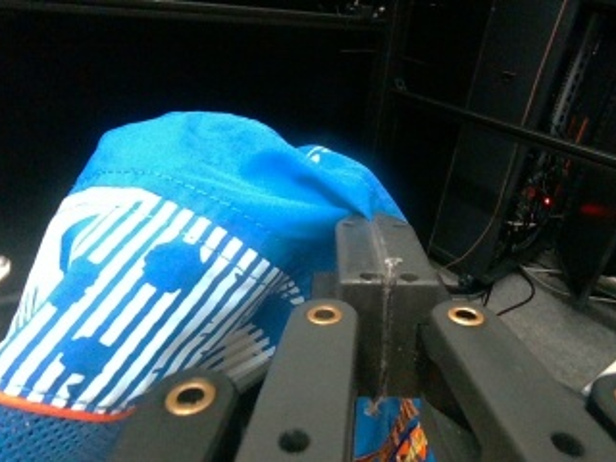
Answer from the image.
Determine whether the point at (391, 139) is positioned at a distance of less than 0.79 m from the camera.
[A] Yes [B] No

B

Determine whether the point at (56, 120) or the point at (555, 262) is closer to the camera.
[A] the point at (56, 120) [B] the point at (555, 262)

A

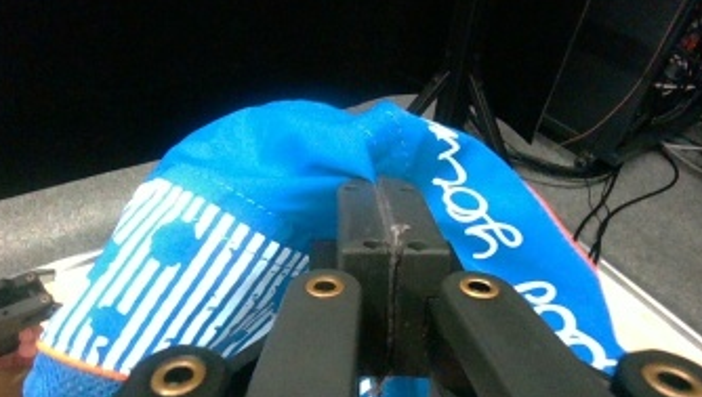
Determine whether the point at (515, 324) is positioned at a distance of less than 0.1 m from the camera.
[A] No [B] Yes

B

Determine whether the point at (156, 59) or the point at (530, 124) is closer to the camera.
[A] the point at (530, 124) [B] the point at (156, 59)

B

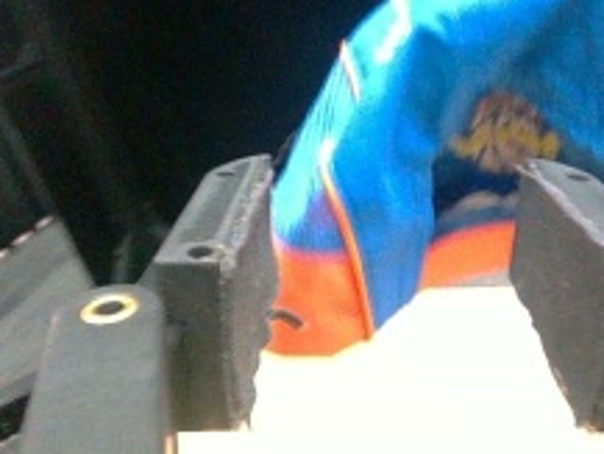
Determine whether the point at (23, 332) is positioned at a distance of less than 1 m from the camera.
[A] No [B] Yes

A

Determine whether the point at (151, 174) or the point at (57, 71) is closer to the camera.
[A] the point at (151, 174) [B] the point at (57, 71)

B

